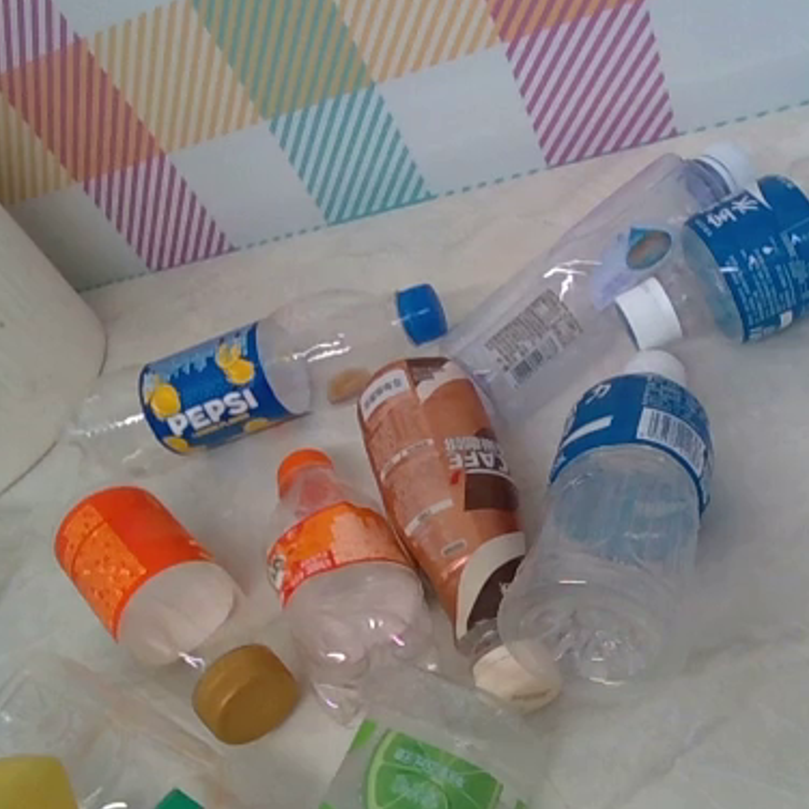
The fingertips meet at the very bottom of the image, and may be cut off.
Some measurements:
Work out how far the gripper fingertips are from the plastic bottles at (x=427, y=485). 26.2 cm
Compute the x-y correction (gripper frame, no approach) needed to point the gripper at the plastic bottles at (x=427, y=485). left by 2.5 cm, down by 8.6 cm
